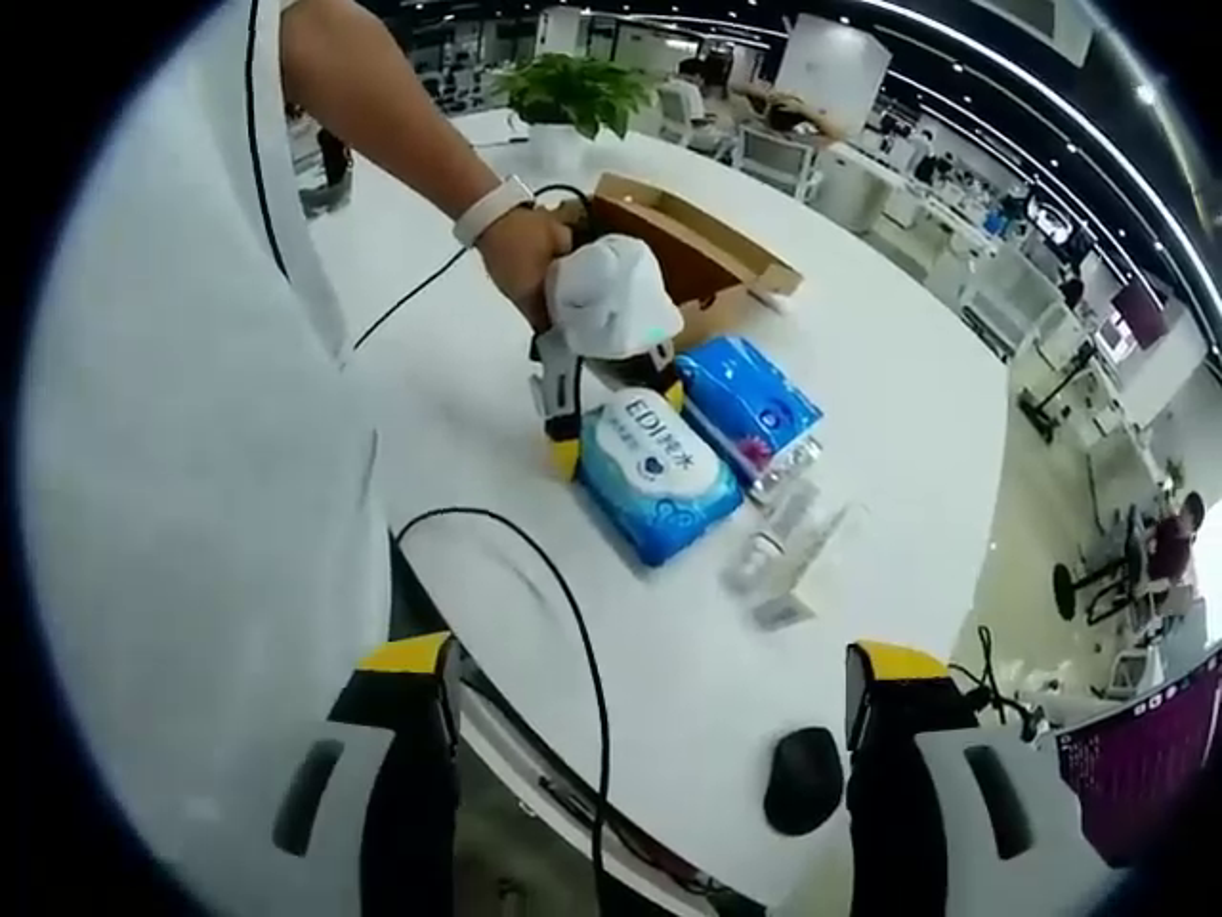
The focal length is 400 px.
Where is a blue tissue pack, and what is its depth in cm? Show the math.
Pixel: (646, 469)
Edges: (601, 407), (702, 536)
Apparent size = √((702 - 601)² + (536 - 407)²) = 164 px
True size ≈ 13.2 cm
Depth = focal length · true size / apparent size = 400 · 13.2 / 164 = 32.2 cm
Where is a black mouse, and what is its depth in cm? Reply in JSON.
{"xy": [804, 793], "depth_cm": 21.3}
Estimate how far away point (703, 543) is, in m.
0.345
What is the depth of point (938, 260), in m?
2.027
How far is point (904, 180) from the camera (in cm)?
214.7
